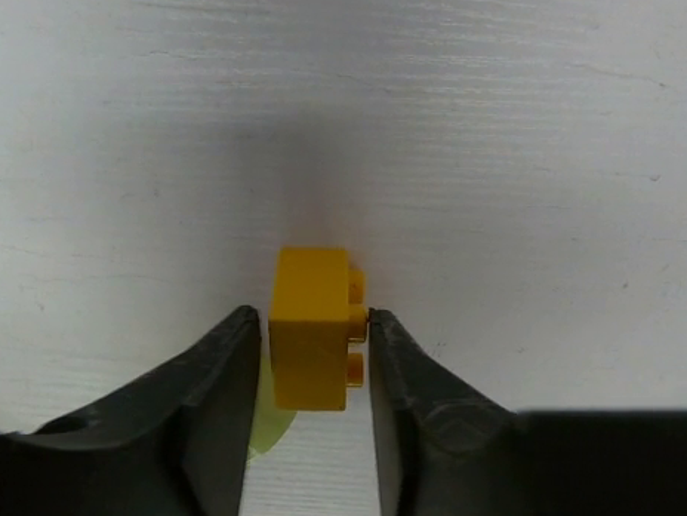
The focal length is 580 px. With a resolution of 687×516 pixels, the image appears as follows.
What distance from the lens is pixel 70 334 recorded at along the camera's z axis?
180mm

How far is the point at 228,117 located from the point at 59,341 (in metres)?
0.096

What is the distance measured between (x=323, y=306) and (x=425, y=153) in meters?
0.046

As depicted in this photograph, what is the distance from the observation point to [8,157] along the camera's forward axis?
14.8 cm

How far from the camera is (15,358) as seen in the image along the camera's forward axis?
0.611ft

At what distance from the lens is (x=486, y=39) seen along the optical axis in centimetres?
13.2

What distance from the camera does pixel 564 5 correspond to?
0.128 meters

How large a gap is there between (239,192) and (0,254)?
7.3 centimetres

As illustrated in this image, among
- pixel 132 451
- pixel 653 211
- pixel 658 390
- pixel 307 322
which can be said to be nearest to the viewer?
pixel 132 451

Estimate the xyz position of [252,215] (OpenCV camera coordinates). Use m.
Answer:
(-0.025, -0.011, 0.157)

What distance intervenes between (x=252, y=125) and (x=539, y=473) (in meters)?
0.120

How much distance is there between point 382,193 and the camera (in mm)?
154

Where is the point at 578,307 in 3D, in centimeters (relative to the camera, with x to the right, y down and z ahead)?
(7.0, 1.5, 17.5)

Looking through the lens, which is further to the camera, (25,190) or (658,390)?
(658,390)

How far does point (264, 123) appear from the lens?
14.3 centimetres

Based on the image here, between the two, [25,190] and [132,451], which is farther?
[25,190]

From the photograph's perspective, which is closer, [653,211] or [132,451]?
[132,451]

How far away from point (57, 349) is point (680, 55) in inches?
7.58

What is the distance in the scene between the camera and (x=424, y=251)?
0.537 feet

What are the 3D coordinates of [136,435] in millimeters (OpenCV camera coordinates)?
(-24, 21, 68)

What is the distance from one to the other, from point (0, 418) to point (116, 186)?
110 millimetres

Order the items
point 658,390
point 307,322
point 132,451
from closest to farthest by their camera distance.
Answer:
point 132,451 < point 307,322 < point 658,390

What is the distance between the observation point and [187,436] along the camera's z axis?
0.274ft
